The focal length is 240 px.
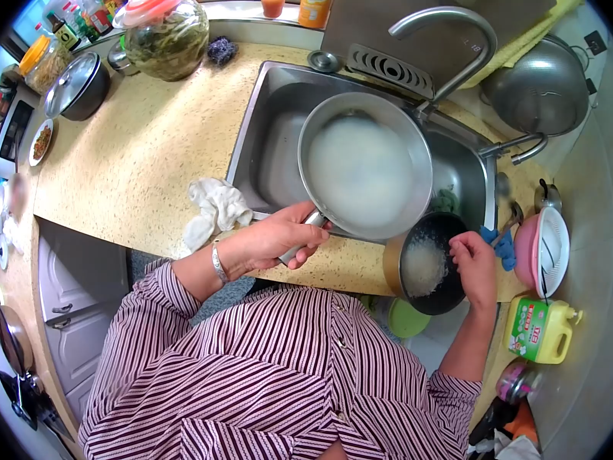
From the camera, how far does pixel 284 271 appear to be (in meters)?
0.471

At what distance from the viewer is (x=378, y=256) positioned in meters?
0.493

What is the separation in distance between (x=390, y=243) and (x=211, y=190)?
1.252 feet

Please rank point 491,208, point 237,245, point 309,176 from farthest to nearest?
point 491,208, point 309,176, point 237,245

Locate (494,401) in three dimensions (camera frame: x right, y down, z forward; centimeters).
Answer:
(78.3, 71.5, 53.3)

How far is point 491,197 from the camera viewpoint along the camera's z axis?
0.558m

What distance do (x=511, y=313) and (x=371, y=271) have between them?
0.591 m

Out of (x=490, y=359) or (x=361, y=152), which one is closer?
(x=361, y=152)

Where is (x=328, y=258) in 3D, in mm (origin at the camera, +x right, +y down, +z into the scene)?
(46, 58, 481)

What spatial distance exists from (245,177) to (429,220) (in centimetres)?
42.0

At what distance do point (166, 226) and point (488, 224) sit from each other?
86.1cm

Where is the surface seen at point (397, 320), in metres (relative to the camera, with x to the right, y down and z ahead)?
(0.407, 0.402, 0.946)

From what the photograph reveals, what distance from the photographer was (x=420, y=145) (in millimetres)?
376

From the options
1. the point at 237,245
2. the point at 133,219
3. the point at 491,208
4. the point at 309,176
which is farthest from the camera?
the point at 491,208

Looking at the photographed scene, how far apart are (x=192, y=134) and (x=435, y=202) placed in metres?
0.741

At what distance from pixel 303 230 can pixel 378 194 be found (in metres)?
0.162

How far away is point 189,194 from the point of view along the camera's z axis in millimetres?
433

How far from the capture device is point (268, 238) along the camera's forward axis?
0.938 ft

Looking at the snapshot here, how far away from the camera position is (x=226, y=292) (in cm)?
120.2

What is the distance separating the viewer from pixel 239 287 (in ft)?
3.933

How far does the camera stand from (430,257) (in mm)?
473

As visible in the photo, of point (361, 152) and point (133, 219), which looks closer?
point (361, 152)
